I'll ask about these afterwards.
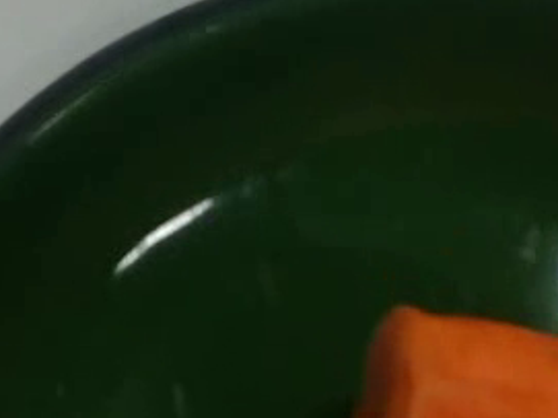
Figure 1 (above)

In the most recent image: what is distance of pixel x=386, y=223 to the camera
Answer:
Around 24.6 centimeters.
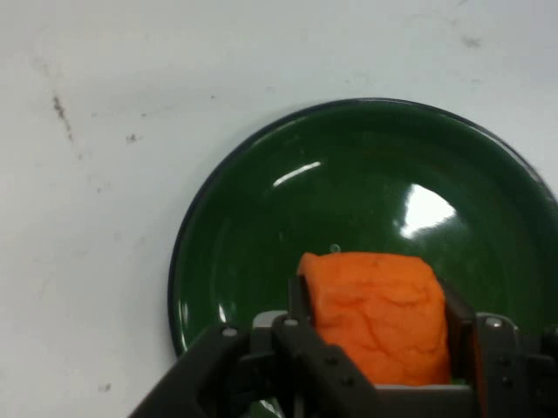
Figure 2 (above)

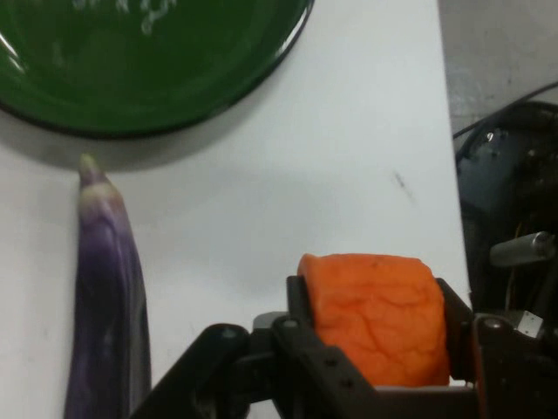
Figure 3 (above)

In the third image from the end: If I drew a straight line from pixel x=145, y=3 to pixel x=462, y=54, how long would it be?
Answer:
It's about 6.8 centimeters.
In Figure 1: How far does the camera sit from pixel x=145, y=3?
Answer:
Roughly 26.1 centimeters from the viewpoint.
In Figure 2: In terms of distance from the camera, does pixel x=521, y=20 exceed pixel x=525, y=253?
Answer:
yes
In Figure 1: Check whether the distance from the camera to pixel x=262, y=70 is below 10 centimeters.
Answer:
no
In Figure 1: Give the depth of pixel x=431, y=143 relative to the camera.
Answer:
About 24.7 centimeters.
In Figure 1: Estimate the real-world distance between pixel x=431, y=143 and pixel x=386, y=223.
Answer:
I get 1.8 centimeters.
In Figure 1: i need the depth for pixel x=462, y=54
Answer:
Depth: 23.9 centimeters.
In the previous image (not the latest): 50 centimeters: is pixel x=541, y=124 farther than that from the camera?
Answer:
no
